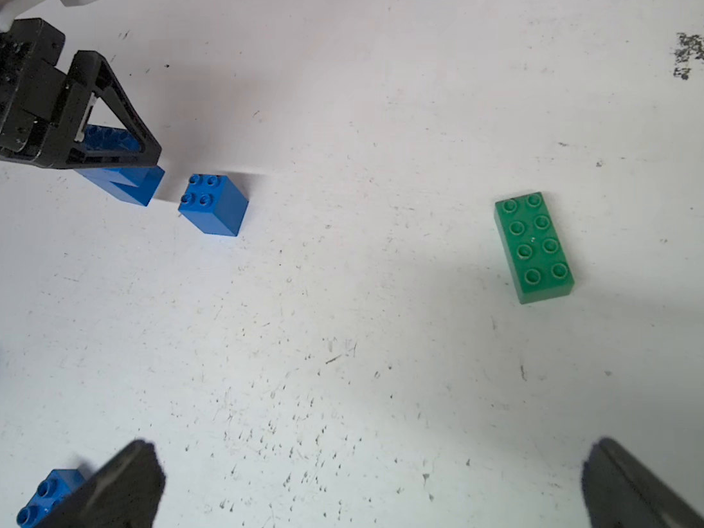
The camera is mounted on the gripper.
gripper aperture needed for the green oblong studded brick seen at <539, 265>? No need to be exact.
3 centimetres

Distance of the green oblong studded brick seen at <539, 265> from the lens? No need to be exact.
27 centimetres

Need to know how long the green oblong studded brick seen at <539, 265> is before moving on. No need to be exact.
7 centimetres

